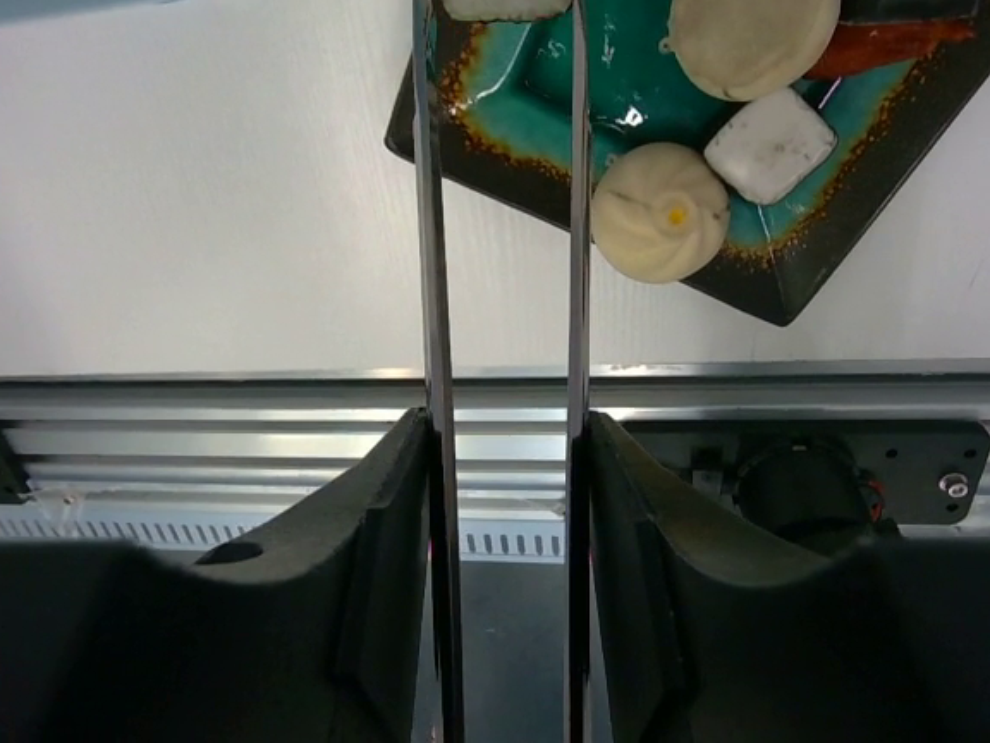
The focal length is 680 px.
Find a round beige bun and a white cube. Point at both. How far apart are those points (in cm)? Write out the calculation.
Round beige bun: at (660, 202), depth ≈ 27.0 cm
White cube: at (776, 140), depth ≈ 26.6 cm
Difference in the image plane ≈ 5.1 cm
Depth difference = 27.0 - 26.6 = 0.4 cm
Total distance = sqrt(difference in the image plane^2 + depth difference^2) = sqrt(5.1^2 + 0.4^2) = 5.1 cm
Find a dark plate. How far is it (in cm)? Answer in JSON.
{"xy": [504, 73], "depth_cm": 28.4}
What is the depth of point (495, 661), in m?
0.52
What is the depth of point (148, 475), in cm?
45.8
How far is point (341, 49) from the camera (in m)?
0.30
